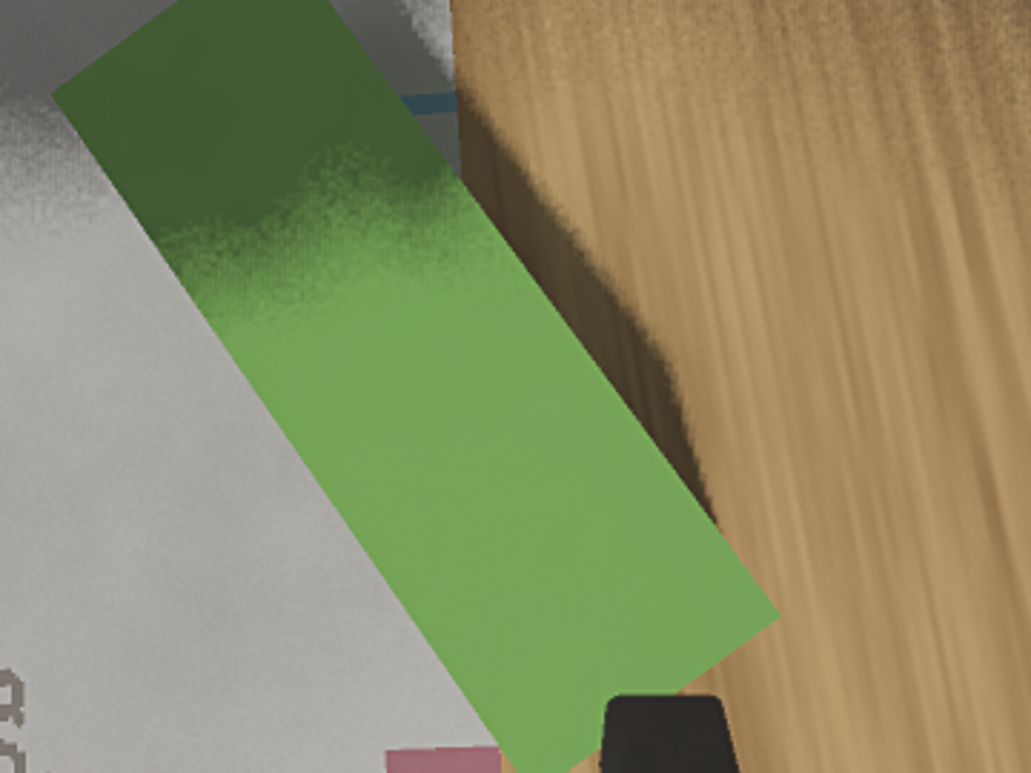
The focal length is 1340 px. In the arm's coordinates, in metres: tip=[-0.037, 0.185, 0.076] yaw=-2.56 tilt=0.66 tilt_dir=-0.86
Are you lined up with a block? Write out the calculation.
Block: at (413, 362)
Going straight down, the gripper lands at: (364, 530)
Gap right in the image ≈ 0.013 m
Gap up in the image ≈ 0.031 m
Image right, in the arm's axes = (cos(yaw), sin(yaw)) = (cos(-2.56), sin(-2.56)) = (-0.836, -0.549)
Image up, in the arm's axes = (-sin(yaw), cos(yaw)) = (0.549, -0.836)
Move = gap right · image right + gap up · image up = 0.013 · (-0.836, -0.549) + 0.031 · (0.549, -0.836) = (0.006, -0.033) m
Target = tip + move = (-0.037, 0.185) + (0.006, -0.033) = (-0.031, 0.152) m
Length of the move = √(0.006² + (-0.033)²) = 0.034 m
Lined up (within 0.02 m)? 0.034 ≥ 0.02, so no
